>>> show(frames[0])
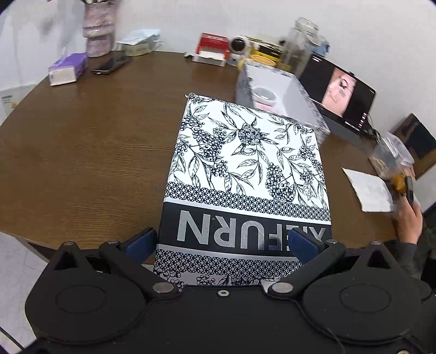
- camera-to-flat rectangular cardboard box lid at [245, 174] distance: 171 mm
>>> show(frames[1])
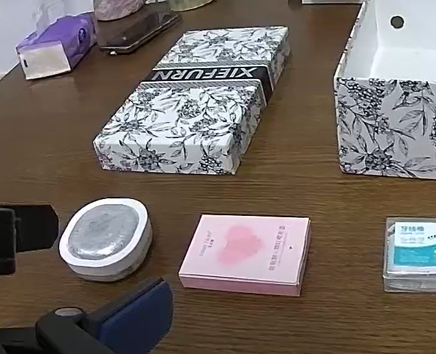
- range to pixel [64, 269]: 417 mm
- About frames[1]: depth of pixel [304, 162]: 459 mm
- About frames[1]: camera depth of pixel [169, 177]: 486 mm
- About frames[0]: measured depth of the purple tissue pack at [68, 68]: 381 mm
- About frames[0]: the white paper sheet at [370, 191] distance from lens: 427 mm
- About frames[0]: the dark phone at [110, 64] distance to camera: 505 mm
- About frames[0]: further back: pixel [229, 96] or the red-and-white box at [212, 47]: the red-and-white box at [212, 47]
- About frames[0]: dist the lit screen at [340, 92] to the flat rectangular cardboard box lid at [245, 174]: 624 mm
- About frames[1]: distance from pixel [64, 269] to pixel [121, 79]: 362 mm
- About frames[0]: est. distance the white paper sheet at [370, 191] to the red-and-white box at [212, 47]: 675 mm
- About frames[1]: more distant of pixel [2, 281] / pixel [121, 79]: pixel [121, 79]
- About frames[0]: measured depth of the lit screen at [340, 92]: 568 mm
